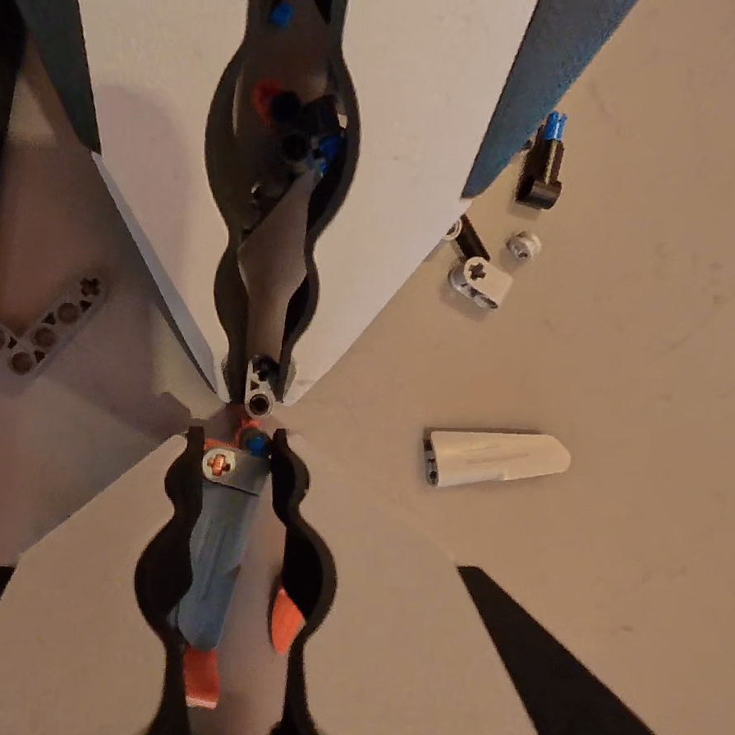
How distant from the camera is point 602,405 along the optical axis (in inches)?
8.20

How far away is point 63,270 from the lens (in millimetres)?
159

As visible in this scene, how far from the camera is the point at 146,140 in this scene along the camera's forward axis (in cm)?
11.3

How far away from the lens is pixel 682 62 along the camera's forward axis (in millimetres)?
227

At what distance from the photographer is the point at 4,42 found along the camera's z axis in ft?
0.502

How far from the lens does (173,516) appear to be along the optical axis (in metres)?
0.097

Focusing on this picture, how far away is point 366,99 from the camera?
110 mm

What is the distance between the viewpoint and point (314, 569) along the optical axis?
3.81 inches
